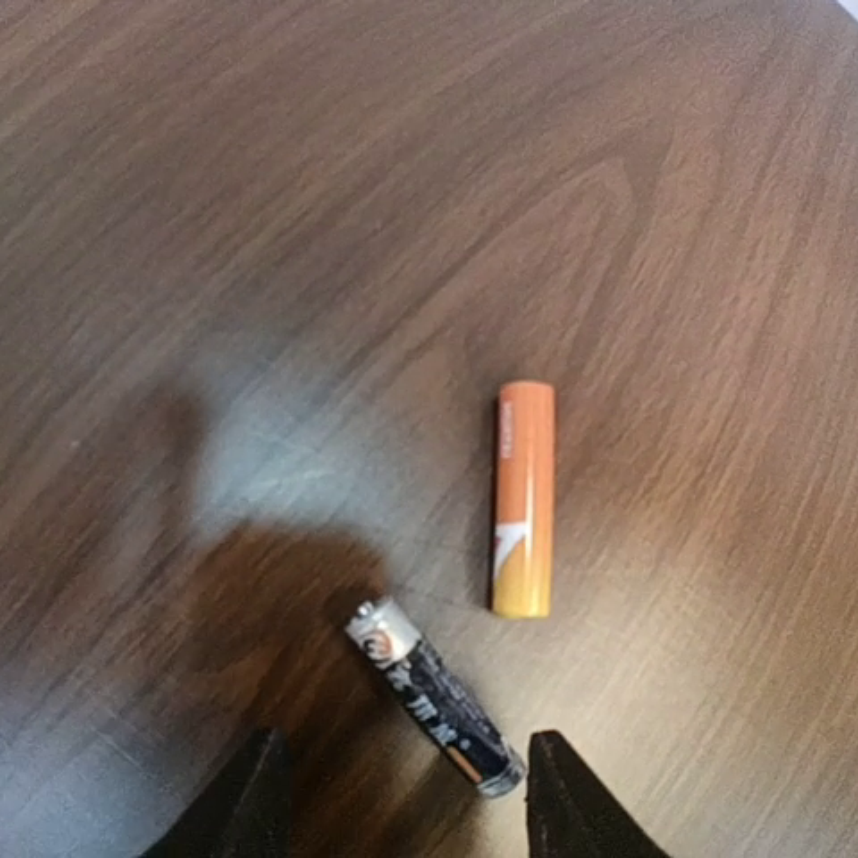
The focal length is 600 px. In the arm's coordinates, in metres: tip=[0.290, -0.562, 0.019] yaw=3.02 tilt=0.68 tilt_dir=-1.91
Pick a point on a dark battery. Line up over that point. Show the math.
Dark battery: at (437, 698)
Where the gripper would land: (401, 747)
Offset right in the picture ≈ 0.005 m
Offset up in the picture ≈ 0.012 m
Picture right, in the arm's axes = (cos(yaw), sin(yaw)) = (cos(3.02), sin(3.02)) = (-0.993, 0.121)
Picture up, in the arm's axes = (-sin(yaw), cos(yaw)) = (-0.121, -0.993)
Move = offset right × picture right + offset up × picture up = 0.005 × (-0.993, 0.121) + 0.012 × (-0.121, -0.993) = (-0.006, -0.011) m
Goal = tip + move = (0.290, -0.562) + (-0.006, -0.011) = (0.284, -0.573) m
Distance to move = √((-0.006)² + (-0.011)²) = 0.013 m
Lined up to begin with (within 0.02 m)? 0.013 < 0.02, so yes
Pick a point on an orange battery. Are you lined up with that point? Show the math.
Orange battery: at (524, 497)
Where the gripper would land: (401, 747)
Offset right in the picture ≈ 0.021 m
Offset up in the picture ≈ 0.046 m
Picture right, in the arm's axes = (cos(yaw), sin(yaw)) = (cos(3.02), sin(3.02)) = (-0.993, 0.121)
Picture up, in the arm's axes = (-sin(yaw), cos(yaw)) = (-0.121, -0.993)
Move = offset right × picture right + offset up × picture up = 0.021 × (-0.993, 0.121) + 0.046 × (-0.121, -0.993) = (-0.026, -0.043) m
Goal = tip + move = (0.290, -0.562) + (-0.026, -0.043) = (0.264, -0.605) m
Distance to move = √((-0.026)² + (-0.043)²) = 0.050 m
Lined up (within 0.02 m)? 0.050 ≥ 0.02, so no
